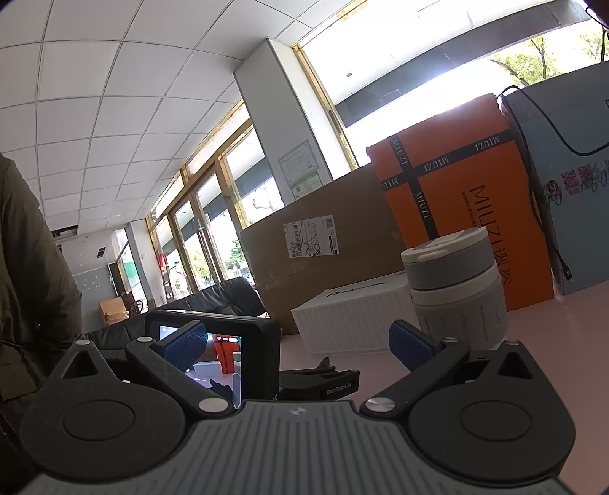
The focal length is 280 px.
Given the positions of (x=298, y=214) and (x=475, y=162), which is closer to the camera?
(x=475, y=162)

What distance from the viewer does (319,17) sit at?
1.773 metres

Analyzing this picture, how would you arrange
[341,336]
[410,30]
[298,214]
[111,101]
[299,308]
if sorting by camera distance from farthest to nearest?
[410,30] → [111,101] → [298,214] → [299,308] → [341,336]

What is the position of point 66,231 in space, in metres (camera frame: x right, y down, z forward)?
(-3.993, -0.409, 3.741)

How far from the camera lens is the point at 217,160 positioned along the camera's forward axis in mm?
3199

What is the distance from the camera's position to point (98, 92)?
1591mm

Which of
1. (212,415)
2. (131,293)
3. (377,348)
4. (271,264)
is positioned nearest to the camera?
(212,415)

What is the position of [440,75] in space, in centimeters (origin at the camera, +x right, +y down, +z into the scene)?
(171.3, -213.3, 254.7)

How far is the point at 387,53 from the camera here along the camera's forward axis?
2.556 metres

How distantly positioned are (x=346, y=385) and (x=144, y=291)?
522.0 cm

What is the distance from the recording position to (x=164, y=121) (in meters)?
2.477

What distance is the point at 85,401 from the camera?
0.046 meters

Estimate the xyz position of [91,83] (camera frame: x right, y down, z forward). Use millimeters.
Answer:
(-1565, -1317, 1444)

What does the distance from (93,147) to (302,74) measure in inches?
86.58

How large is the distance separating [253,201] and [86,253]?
3782 mm

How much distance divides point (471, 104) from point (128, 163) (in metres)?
3.598

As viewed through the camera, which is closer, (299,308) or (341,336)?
(341,336)

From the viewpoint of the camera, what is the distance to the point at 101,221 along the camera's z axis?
162.47 inches

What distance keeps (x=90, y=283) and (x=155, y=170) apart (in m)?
2.714

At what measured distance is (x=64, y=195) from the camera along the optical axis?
2.709m

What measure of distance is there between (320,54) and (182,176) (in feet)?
8.315

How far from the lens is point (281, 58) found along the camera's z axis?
1.915 metres

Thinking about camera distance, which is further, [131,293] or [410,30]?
[131,293]
